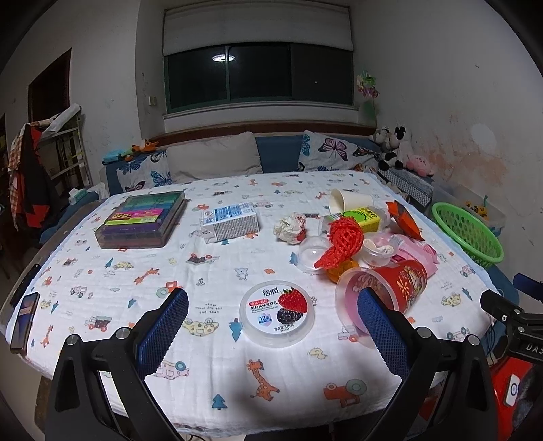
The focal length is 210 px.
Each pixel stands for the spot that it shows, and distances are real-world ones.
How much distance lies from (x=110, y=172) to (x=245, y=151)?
111.1 cm

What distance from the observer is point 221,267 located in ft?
1.073

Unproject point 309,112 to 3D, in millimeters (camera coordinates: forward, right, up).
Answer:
(1887, 397, 1221)

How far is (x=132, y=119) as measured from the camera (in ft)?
3.991

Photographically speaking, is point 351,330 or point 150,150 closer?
point 351,330

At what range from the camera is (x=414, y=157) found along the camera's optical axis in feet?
3.735

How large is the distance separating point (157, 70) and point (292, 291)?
7.739ft

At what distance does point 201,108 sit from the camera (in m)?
1.769

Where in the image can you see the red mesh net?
(341, 241)

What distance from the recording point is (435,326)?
0.643 feet

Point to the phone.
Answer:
(24,321)

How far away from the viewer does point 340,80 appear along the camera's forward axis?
5.933 feet

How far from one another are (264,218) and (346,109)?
2.110m

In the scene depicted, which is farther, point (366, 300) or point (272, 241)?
point (272, 241)

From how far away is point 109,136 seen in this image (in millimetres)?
1228

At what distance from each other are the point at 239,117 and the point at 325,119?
0.898m

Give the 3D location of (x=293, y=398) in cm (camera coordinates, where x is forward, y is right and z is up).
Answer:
(15.6, 2.2, -16.6)

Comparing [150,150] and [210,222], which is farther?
[150,150]

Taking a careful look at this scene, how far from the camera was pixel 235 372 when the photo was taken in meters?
0.183
